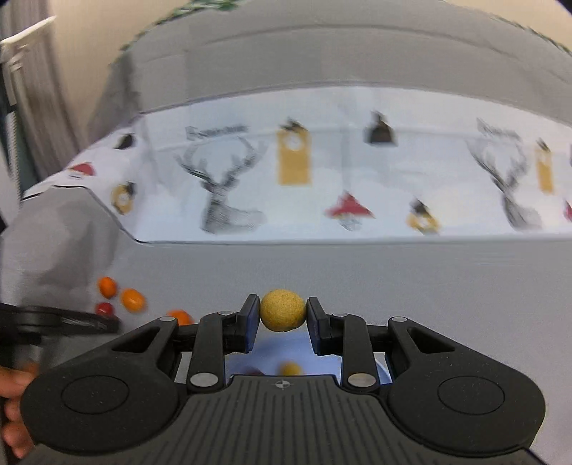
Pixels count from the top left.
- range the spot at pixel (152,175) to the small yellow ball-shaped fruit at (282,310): 0.544 metres
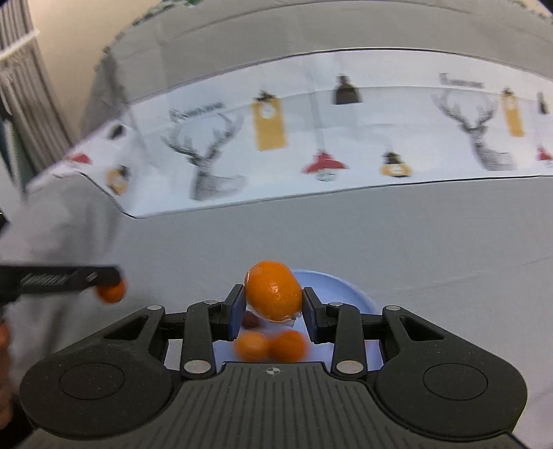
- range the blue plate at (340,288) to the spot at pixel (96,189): 0.485 metres
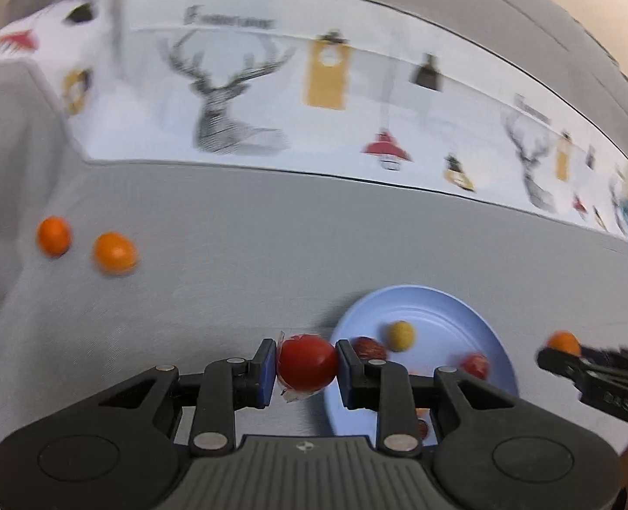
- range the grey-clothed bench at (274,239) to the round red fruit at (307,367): 0.205 metres
